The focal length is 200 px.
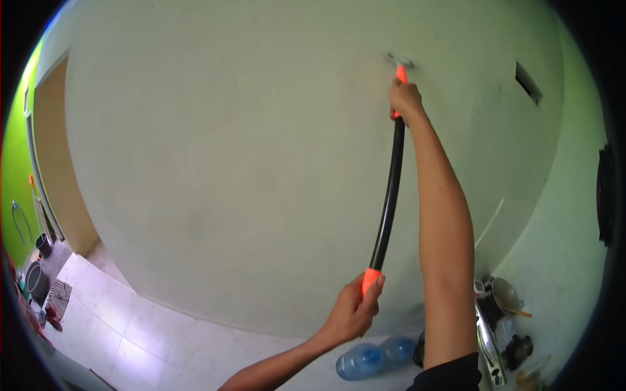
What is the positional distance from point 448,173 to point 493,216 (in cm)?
83.9

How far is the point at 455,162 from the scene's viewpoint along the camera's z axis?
1.640ft

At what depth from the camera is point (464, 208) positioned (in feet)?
0.686

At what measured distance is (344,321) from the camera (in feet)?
0.796

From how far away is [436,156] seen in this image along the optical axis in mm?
249

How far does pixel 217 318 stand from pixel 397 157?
4.524 feet

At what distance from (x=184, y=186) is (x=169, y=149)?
0.140m

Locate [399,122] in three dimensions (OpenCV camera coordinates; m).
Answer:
(0.182, -0.142, 0.342)

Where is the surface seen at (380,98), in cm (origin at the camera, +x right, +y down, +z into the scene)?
(20.8, -27.1, 48.8)

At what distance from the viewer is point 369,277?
0.937 feet

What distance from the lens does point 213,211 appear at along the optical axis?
25.67 inches

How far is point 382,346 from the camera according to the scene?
1045 mm

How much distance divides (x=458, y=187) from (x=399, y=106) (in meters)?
0.182

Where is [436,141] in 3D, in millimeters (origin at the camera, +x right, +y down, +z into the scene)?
(206, -85, 258)

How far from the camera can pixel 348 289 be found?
0.282 m

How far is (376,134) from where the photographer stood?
21.08 inches
